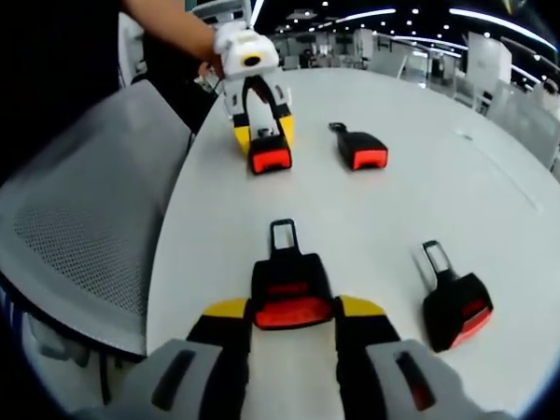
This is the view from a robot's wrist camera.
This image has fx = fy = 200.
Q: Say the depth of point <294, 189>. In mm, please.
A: About 215 millimeters
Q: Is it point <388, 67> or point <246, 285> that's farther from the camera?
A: Point <388, 67>
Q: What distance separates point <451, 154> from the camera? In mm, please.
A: About 239 millimeters
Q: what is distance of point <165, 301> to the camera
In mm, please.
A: About 136 millimeters
